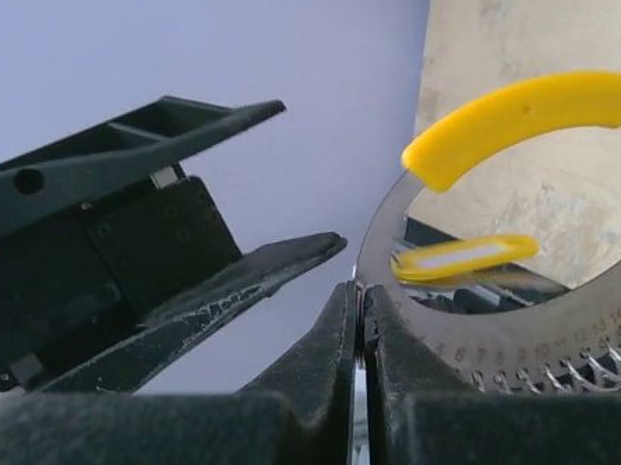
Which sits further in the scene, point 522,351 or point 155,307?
point 155,307

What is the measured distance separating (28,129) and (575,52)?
554 mm

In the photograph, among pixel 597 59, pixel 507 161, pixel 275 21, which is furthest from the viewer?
pixel 275 21

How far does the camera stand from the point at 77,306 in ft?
0.662

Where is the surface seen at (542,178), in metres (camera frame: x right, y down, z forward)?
(0.219, -0.052, 0.500)

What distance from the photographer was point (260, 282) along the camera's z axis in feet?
0.596

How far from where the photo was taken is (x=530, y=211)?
0.514m

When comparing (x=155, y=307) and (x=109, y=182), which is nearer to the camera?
(x=109, y=182)

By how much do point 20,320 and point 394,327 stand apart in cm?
14.3

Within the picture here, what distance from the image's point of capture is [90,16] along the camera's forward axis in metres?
0.608

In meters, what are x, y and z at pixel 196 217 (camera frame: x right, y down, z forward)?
(-0.046, -0.006, 0.231)

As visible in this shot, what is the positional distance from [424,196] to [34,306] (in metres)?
0.567

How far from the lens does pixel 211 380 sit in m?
0.759

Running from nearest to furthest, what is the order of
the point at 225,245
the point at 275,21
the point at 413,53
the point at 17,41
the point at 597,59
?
1. the point at 225,245
2. the point at 597,59
3. the point at 17,41
4. the point at 275,21
5. the point at 413,53

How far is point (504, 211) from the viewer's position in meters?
0.552

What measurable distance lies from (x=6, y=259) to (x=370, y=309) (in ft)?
0.437

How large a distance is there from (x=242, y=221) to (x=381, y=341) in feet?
2.031

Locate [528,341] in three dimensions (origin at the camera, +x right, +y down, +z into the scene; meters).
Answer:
(0.072, 0.036, 0.173)

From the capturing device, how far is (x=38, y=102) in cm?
61.0

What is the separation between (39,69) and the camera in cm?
60.3

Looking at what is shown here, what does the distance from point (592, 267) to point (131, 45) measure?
0.528 metres

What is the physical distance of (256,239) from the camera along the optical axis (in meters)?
0.722

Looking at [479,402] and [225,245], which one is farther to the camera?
[225,245]
